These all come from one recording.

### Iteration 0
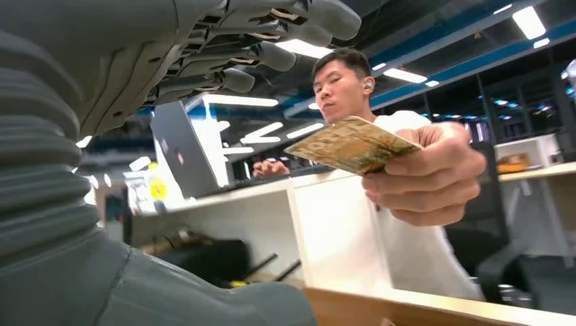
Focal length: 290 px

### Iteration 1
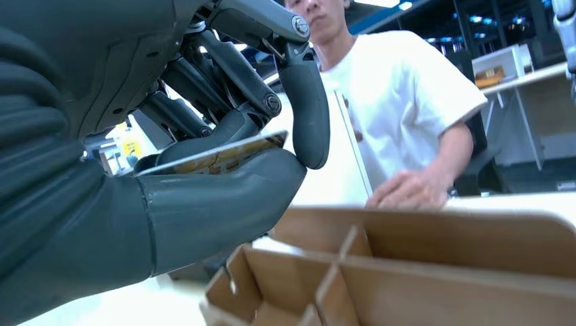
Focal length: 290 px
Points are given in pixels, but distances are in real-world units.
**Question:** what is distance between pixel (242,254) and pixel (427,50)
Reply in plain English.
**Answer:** Somewhere around 67.0 cm.

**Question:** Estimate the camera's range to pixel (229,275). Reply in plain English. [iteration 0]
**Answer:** Roughly 80.8 cm from the viewpoint.

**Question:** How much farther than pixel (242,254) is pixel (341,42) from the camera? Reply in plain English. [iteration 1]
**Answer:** Roughly 53.0 cm.

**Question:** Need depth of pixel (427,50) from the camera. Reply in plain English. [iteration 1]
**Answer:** 68.1 cm, roughly.

